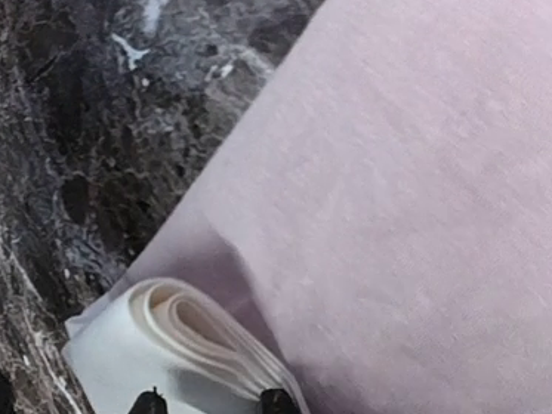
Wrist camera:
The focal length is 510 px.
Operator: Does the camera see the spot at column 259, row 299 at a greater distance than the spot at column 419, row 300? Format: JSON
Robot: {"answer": true}
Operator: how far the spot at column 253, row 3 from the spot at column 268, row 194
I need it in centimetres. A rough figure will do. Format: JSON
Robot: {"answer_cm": 4}
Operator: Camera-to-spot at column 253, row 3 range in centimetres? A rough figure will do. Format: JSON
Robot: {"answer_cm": 10}
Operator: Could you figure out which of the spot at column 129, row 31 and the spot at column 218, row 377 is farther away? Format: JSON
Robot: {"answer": "spot at column 129, row 31"}
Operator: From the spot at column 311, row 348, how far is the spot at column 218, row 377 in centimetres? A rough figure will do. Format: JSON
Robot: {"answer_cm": 2}
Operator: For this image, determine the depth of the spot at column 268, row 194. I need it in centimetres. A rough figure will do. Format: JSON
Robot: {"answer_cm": 10}
